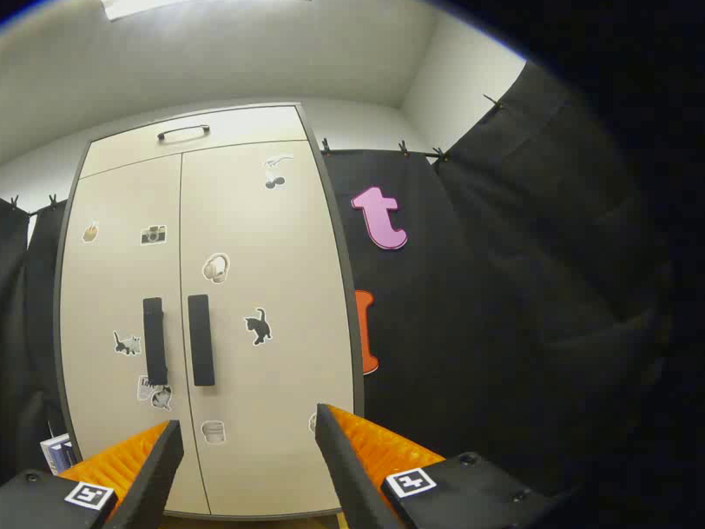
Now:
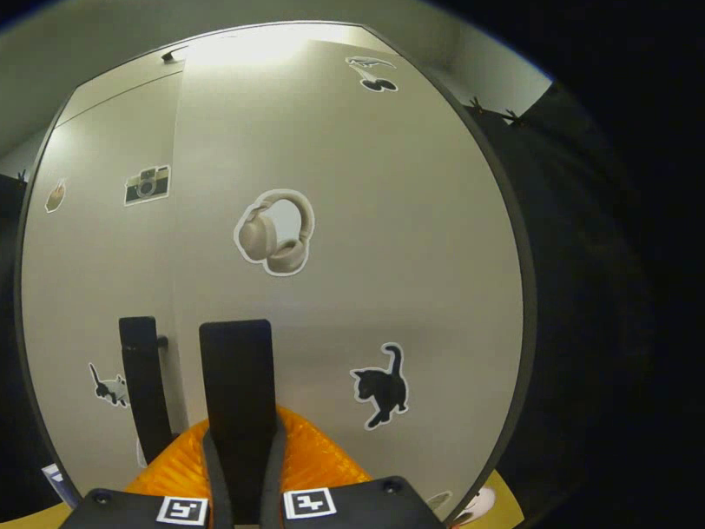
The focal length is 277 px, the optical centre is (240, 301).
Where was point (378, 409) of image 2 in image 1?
[258, 336]
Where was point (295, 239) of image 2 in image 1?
[222, 271]
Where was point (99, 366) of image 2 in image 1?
[122, 331]
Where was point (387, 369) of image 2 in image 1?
[259, 318]
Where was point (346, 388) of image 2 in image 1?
[243, 328]
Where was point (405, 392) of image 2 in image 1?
[268, 329]
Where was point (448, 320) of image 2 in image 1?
[287, 299]
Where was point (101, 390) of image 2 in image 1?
[119, 347]
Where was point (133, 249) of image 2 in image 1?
[146, 271]
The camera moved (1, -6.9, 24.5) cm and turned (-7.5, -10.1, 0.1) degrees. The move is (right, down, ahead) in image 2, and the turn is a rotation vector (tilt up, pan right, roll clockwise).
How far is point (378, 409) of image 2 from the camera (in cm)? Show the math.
Match in image 1: (258, 336)
Lens distortion: too large to triangulate
Depth by eye ~ 14.9 cm
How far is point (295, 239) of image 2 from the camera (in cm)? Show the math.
Match in image 1: (222, 271)
Lens distortion: too large to triangulate
Depth by eye ~ 16.5 cm
